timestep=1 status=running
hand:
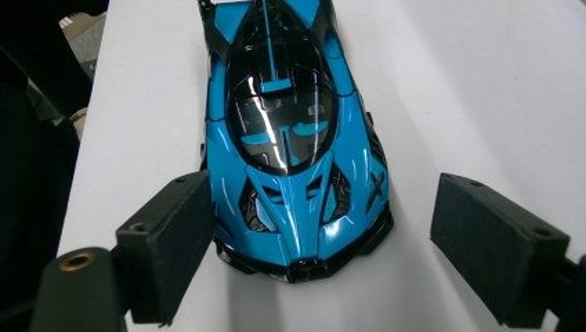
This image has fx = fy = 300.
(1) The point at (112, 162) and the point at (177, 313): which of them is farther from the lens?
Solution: The point at (112, 162).
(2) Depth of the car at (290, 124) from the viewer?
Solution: ~114mm.
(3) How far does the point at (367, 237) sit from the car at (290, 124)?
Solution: ~49mm.
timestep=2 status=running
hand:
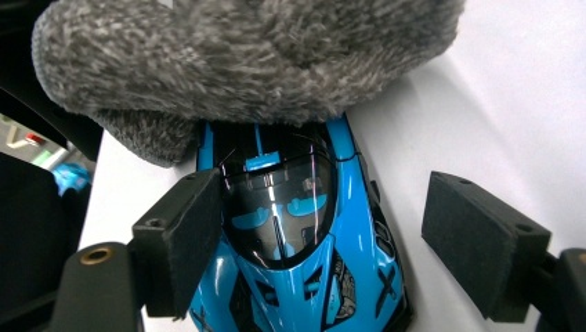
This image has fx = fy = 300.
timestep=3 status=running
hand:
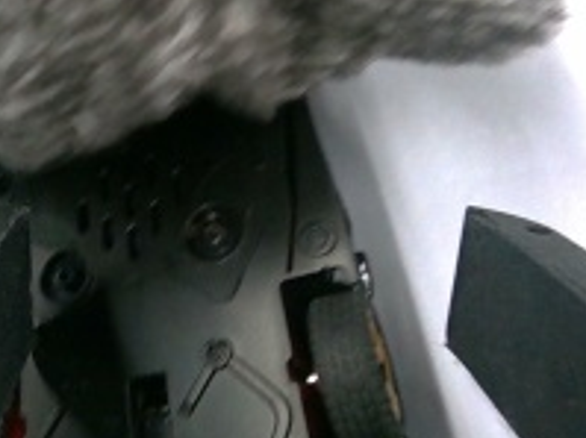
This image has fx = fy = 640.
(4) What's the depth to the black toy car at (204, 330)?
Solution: ~88mm.
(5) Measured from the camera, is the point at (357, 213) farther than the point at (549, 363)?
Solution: Yes.
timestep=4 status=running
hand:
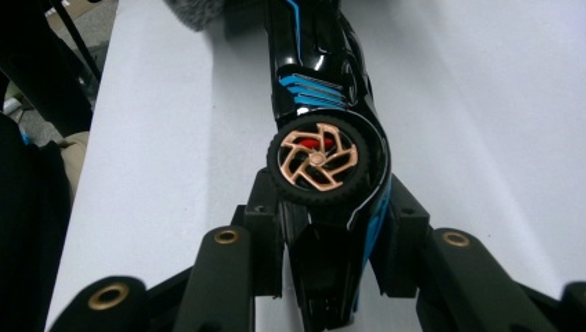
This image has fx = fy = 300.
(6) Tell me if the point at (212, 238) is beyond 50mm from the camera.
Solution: Yes.
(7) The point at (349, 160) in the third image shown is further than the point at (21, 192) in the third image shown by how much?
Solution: ~43mm.
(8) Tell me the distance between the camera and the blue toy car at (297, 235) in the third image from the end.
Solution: ~93mm.
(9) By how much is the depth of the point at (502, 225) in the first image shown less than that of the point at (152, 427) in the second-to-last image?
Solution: 21mm.
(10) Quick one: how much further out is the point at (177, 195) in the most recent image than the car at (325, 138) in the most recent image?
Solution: ~57mm.
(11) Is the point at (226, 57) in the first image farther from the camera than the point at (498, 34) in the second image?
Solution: No.
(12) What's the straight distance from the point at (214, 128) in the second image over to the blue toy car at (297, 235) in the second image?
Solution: ~46mm.
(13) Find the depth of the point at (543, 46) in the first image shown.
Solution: ~150mm.
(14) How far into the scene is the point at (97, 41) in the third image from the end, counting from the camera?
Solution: ~85mm.
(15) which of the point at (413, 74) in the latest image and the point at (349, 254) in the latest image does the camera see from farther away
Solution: The point at (413, 74) in the latest image.
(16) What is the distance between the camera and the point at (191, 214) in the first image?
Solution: ~76mm.
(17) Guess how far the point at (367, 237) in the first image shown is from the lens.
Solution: ~103mm.
